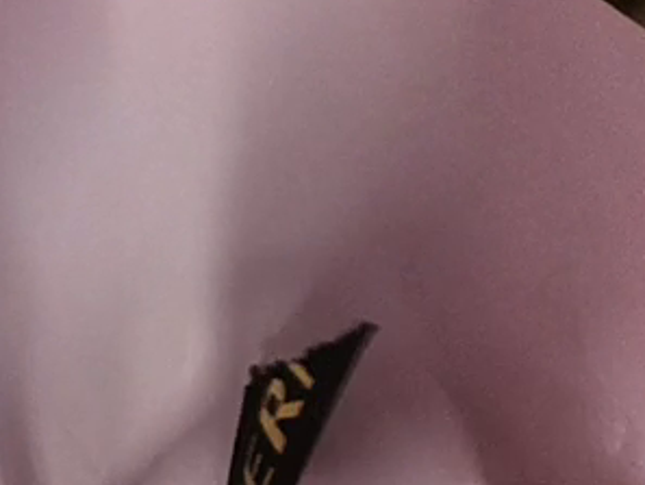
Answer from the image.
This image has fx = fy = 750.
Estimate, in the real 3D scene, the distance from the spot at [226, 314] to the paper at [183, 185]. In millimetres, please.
27
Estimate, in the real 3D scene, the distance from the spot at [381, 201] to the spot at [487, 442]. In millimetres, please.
43
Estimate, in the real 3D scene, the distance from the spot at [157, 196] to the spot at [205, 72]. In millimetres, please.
28
